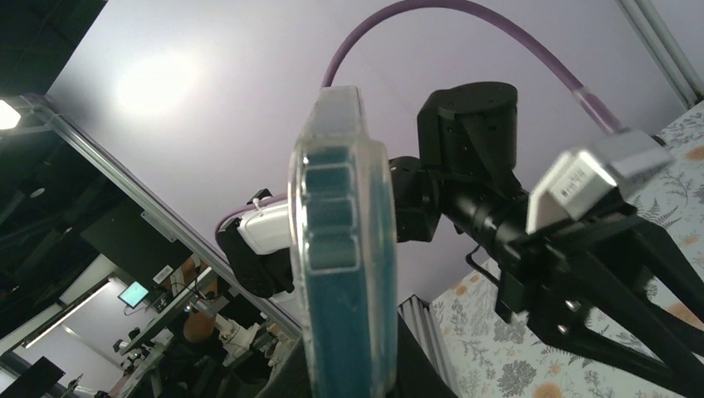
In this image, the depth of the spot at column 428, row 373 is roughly 60 millimeters.
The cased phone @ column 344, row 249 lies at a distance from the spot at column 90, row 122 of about 949 millimeters.
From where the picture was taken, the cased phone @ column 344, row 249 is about 55 millimeters away.
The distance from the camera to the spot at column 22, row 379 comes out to 2538 millimeters.
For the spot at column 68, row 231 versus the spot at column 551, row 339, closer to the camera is the spot at column 551, row 339.
